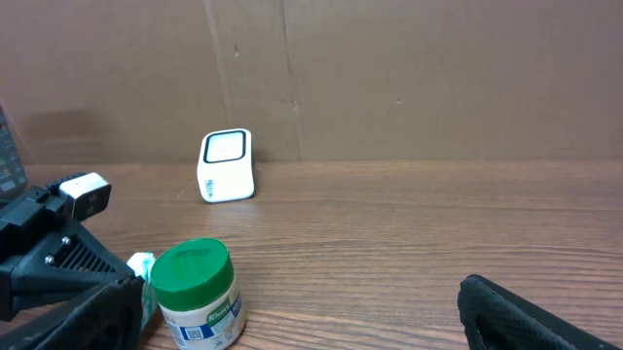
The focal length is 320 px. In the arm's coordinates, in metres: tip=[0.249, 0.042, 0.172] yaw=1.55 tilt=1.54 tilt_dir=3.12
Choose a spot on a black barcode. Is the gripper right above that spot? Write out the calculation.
Black barcode: pixel (176, 332)
Where the gripper would land: below the picture
Error right in the picture ~ -0.124 m
Error up in the picture ~ 0.102 m
Picture right, in the arm's axes = (cos(yaw), sin(yaw)) = (cos(1.55), sin(1.55)) = (0.021, 1.000)
Picture up, in the arm's axes = (-sin(yaw), cos(yaw)) = (-1.000, 0.021)
Move = error right * picture right + error up * picture up = -0.124 * (0.021, 1.000) + 0.102 * (-1.000, 0.021) = (-0.105, -0.122) m
Target = tip + move = (0.249, 0.042) + (-0.105, -0.122) = (0.144, -0.080) m
Distance to move = sqrt((-0.105)**2 + (-0.122)**2) = 0.161 m
Lined up (within 0.02 m)? 0.161 >= 0.02, so no
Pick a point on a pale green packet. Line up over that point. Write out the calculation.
Pale green packet: pixel (141, 262)
Where the gripper would land: below the picture
Error right in the picture ~ -0.171 m
Error up in the picture ~ 0.157 m
Picture right, in the arm's axes = (cos(yaw), sin(yaw)) = (cos(1.55), sin(1.55)) = (0.021, 1.000)
Picture up, in the arm's axes = (-sin(yaw), cos(yaw)) = (-1.000, 0.021)
Move = error right * picture right + error up * picture up = -0.171 * (0.021, 1.000) + 0.157 * (-1.000, 0.021) = (-0.161, -0.168) m
Target = tip + move = (0.249, 0.042) + (-0.161, -0.168) = (0.088, -0.126) m
Distance to move = sqrt((-0.161)**2 + (-0.168)**2) = 0.233 m
Already lined up (within 0.02 m)? 0.233 >= 0.02, so no
